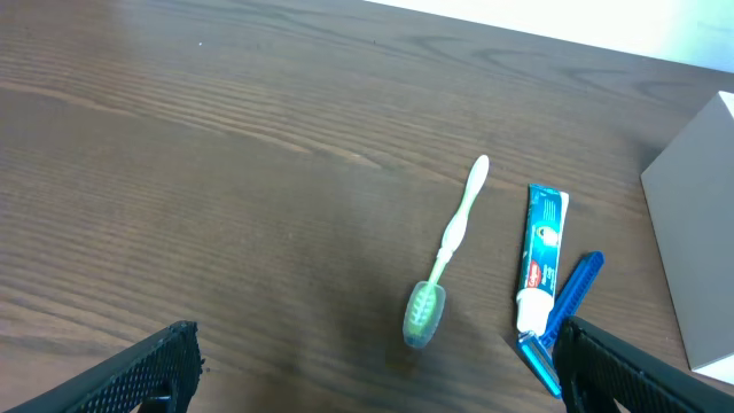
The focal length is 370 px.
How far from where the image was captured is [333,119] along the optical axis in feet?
1.149

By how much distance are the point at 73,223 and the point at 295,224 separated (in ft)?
0.480

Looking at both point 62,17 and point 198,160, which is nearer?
point 198,160

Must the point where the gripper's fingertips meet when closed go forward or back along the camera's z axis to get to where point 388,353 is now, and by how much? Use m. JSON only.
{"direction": "forward", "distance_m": 0.119}

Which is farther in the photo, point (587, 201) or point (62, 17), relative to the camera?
point (62, 17)

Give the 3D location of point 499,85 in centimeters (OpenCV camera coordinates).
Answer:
(14.9, -13.9, 42.6)

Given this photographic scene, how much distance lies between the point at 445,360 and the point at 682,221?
21.1cm

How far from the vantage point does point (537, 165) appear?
13.41 inches

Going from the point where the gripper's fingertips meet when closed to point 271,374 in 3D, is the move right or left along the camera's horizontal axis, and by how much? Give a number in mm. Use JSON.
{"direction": "left", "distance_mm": 52}

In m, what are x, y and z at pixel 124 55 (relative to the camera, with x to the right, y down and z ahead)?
(-0.255, -0.157, 0.383)

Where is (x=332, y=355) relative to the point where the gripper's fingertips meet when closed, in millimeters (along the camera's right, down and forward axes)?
(-20, 50, 115)

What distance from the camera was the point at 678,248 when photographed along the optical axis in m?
0.270

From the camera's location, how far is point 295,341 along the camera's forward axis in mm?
213

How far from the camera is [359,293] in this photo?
0.779 ft

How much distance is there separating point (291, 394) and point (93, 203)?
0.194 metres

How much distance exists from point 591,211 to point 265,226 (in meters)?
0.263

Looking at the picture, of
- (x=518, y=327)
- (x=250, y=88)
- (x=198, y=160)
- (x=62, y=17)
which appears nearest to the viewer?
(x=518, y=327)

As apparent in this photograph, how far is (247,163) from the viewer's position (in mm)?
300

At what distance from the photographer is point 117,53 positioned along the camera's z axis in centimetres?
38.3

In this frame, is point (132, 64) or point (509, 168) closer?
point (509, 168)

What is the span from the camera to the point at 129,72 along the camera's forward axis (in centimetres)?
36.4

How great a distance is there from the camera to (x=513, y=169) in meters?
0.333

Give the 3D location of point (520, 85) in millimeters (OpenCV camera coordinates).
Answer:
(175, -141, 431)

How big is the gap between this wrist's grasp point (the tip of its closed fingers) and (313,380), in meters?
0.125

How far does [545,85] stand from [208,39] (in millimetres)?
396

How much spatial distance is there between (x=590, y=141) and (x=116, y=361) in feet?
1.374

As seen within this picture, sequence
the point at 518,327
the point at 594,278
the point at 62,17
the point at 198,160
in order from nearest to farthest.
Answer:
the point at 518,327 → the point at 594,278 → the point at 198,160 → the point at 62,17
